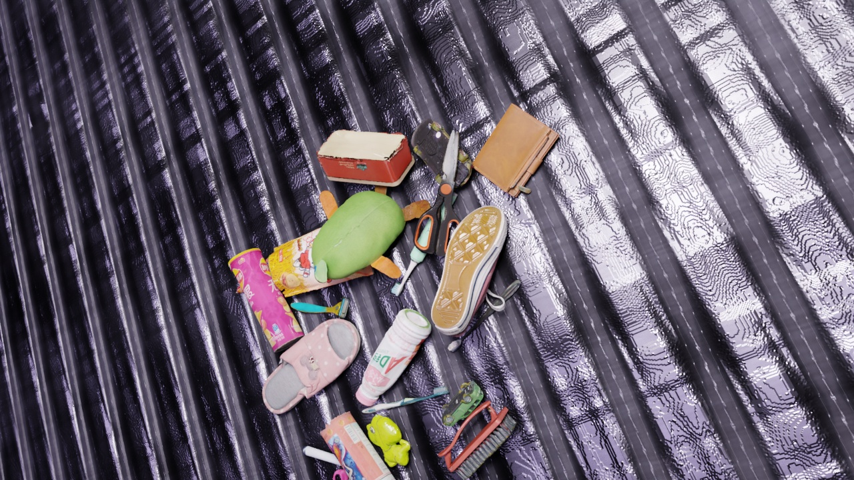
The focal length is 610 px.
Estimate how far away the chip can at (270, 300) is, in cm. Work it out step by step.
Edges: (239, 253), (288, 347)
Physical size across the view ≈ 21.8 cm
Size in pixels = √((288 − 239)² + (347 − 253)²) = 106 px
Distance = focal length × physical size / size in pixels = 610 × 21.8 / 106 = 125.5 cm
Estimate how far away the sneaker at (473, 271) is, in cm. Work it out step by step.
Edges: (490, 206), (444, 334)
Physical size across the view ≈ 23.4 cm
Size in pixels = √((490 − 444)² + (334 − 206)²) = 136 px
Distance = focal length × physical size / size in pixels = 610 × 23.4 / 136 = 105.0 cm
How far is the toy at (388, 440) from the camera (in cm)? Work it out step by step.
Edges: (373, 417), (406, 465)
Physical size across the view ≈ 10.8 cm
Size in pixels = √((406 − 373)² + (465 − 417)²) = 58 px
Distance = focal length × physical size / size in pixels = 610 × 10.8 / 58 = 113.6 cm
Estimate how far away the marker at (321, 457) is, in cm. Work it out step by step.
Edges: (302, 450), (339, 462)
Physical size across the view ≈ 7.6 cm
Size in pixels = √((339 − 302)² + (462 − 450)²) = 39 px
Distance = focal length × physical size / size in pixels = 610 × 7.6 / 39 = 118.9 cm
